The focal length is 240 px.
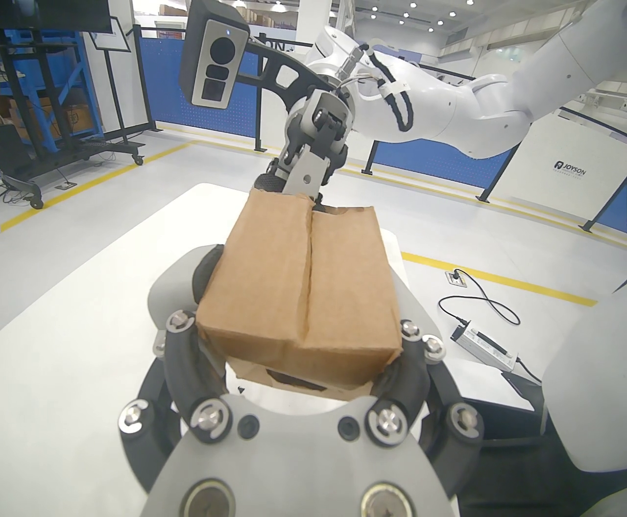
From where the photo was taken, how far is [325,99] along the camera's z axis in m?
0.179

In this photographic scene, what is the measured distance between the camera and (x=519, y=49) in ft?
12.525

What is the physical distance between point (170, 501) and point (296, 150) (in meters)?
0.178

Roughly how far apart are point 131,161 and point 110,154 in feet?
1.019

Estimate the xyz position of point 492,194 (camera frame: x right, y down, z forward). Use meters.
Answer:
(2.548, -0.911, 2.972)

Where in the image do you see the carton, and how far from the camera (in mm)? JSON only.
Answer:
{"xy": [302, 289], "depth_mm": 89}

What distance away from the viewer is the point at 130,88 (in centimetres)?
266.2

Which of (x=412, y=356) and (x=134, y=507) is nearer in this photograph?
(x=412, y=356)

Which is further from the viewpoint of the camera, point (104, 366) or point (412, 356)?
point (104, 366)

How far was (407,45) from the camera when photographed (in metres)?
5.143

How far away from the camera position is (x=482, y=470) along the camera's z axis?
49.3 cm

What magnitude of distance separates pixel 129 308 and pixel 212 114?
3331 mm

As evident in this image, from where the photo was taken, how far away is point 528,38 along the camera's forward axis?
3.689 meters

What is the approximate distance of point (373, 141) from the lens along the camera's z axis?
108.49 inches

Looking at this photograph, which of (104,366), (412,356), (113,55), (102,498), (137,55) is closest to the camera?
(412,356)

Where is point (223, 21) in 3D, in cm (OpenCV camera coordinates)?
(-4.9, -15.5, 14.0)

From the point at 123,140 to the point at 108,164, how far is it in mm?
670

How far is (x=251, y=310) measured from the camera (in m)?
0.082
